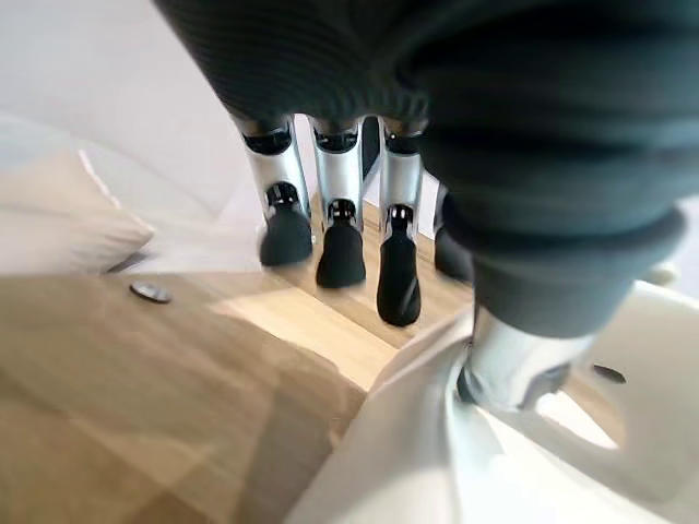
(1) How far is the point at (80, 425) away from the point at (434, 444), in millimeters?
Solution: 94 millimeters
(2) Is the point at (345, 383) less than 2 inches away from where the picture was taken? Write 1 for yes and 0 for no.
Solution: 0
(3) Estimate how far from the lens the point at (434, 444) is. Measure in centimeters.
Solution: 6.2 centimeters
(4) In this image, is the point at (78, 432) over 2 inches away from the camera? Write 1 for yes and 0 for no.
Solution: 1
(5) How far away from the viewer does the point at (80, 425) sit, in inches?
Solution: 3.5 inches
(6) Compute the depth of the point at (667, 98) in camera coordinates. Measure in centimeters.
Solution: 3.9 centimeters
